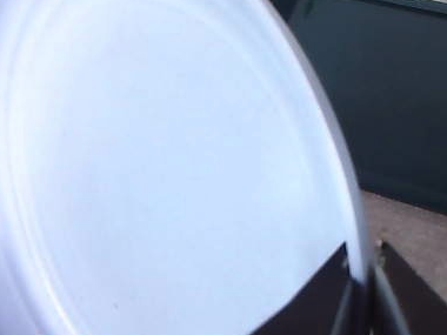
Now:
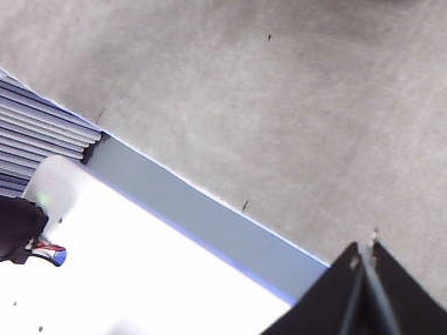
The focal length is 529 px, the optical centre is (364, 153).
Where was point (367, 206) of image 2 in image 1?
out of view
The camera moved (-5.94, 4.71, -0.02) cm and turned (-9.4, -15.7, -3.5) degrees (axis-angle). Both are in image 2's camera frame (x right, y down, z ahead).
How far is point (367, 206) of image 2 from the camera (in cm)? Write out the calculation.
In image 1: out of view, so can't triangulate
Depth ≈ 39.8 cm
